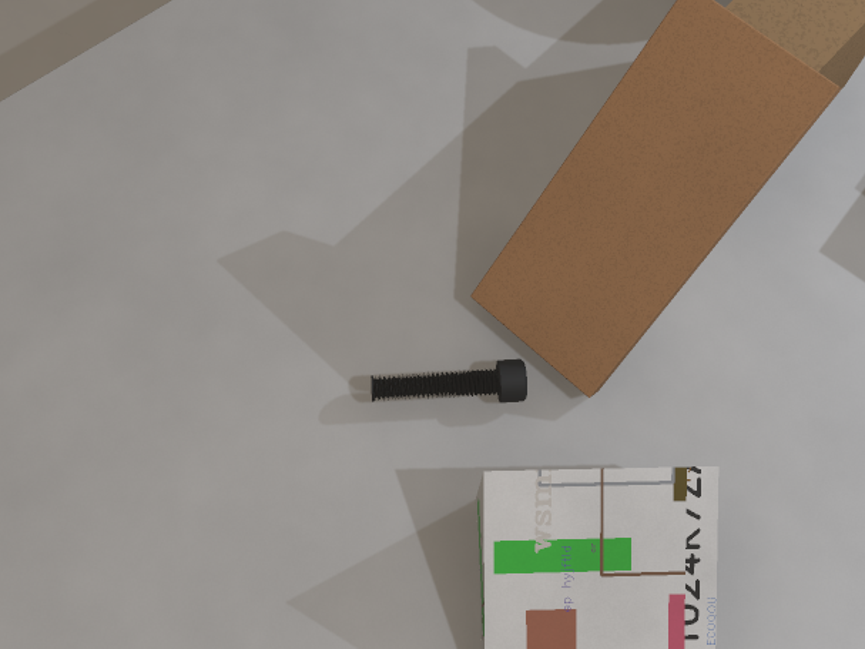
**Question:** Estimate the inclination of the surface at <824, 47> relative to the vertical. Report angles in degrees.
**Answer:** 90

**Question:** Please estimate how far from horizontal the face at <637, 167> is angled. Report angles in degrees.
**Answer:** 43

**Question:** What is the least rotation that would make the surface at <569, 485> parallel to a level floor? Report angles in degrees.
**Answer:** 29

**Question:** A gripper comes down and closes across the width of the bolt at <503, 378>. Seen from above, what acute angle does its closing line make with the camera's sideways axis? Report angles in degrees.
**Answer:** 83

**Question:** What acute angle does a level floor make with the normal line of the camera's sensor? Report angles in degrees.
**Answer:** 67

